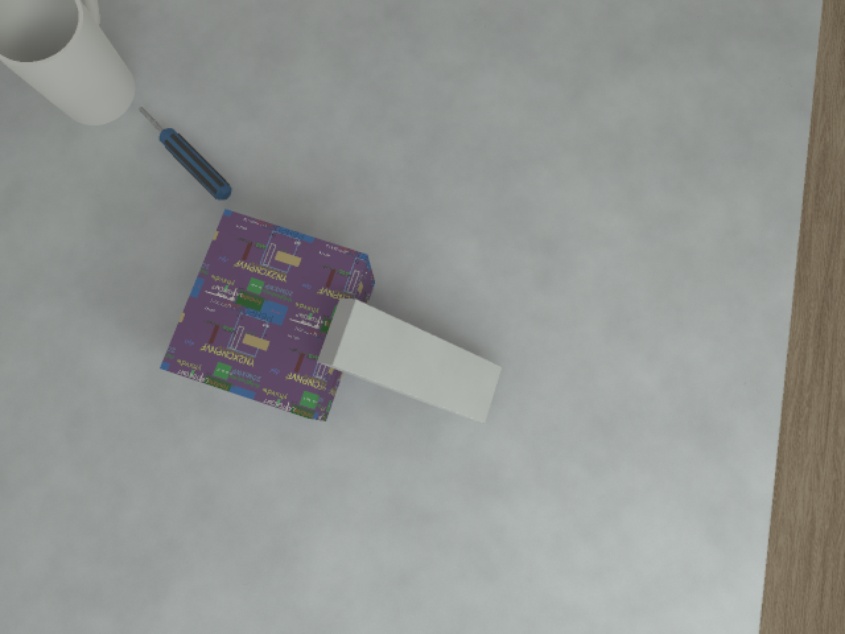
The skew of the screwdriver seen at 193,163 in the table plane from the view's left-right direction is 45 deg.
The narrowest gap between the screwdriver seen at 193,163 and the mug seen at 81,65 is 1.3 centimetres.
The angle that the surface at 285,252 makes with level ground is 0 deg.
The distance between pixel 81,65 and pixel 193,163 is 9.7 centimetres.
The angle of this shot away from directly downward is 11 deg.
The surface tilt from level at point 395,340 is 37 deg.
